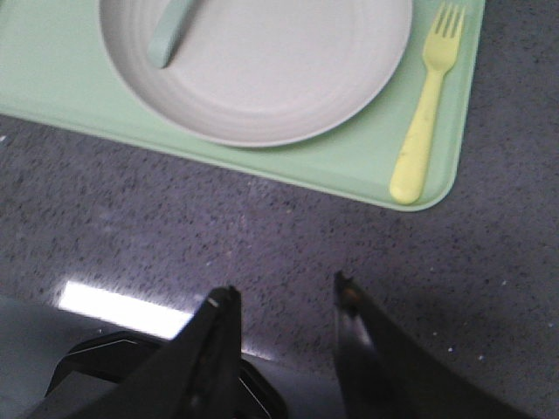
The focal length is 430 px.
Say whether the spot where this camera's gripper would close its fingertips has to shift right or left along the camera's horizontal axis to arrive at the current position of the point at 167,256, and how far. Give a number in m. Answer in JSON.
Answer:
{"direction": "left", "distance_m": 0.080}

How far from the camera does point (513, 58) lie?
1.080 feet

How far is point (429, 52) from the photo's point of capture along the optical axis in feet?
1.068

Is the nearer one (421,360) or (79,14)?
(421,360)

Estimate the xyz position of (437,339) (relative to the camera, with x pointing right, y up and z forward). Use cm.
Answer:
(10.6, -9.3, 28.7)

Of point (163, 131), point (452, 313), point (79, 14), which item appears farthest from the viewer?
point (79, 14)

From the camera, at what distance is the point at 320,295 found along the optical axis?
296mm

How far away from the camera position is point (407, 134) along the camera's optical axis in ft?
1.020

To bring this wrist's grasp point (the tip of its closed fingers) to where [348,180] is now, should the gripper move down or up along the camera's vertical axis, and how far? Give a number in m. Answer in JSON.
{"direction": "up", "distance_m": 0.046}

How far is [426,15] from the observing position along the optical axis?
338 millimetres

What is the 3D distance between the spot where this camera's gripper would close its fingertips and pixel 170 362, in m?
0.045

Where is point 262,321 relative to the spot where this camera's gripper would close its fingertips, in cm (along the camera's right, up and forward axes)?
(-1.3, -5.1, 17.6)

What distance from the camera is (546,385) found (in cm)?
27.8

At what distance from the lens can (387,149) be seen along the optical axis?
314 millimetres

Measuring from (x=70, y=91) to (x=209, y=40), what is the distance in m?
0.113

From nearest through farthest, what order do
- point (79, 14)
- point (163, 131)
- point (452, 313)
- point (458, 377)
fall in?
point (458, 377) → point (452, 313) → point (163, 131) → point (79, 14)

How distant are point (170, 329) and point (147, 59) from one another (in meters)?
0.201

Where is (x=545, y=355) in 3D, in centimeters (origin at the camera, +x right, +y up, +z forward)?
(17.5, -10.2, 28.2)

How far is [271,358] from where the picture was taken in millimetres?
288

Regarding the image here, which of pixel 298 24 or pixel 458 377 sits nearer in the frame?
pixel 458 377

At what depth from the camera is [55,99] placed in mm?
330

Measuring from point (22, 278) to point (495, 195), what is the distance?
0.338 metres

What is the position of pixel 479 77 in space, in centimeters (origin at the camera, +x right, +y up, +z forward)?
(15.3, 9.2, 32.7)

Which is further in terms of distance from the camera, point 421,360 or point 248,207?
point 248,207

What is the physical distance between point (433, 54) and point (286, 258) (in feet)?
0.617

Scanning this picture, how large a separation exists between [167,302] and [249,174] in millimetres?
107

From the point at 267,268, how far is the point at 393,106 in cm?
15.2
